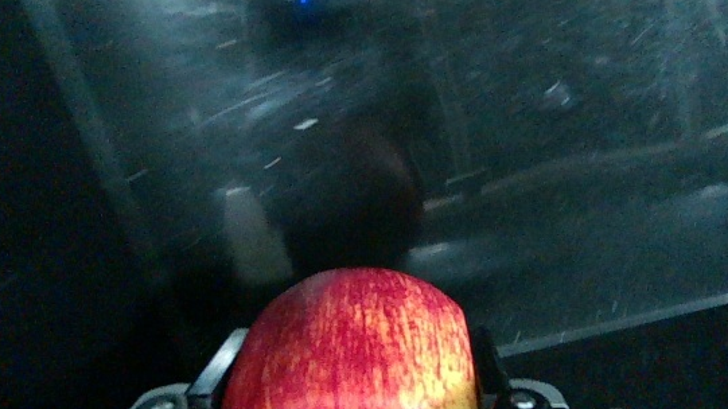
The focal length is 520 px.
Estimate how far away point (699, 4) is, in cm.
16.7
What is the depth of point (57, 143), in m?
0.159
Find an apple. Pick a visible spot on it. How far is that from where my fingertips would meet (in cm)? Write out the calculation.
Where the fingertips would meet: pixel (360, 351), depth ≈ 16.4 cm
Apple: pixel (354, 370), depth ≈ 11.3 cm
Forward = object depth − fingertip depth = 11.3 − 16.4 = -5.1 cm
Right of the fingertips ≈ 0.2 cm
Down from the fingertips ≈ -1.5 cm
Straight-line distance = √(forward² + right² + down²) = √((-5.1)² + 0.2² + (-1.5)²) = 5.3 cm
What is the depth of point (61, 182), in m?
0.164
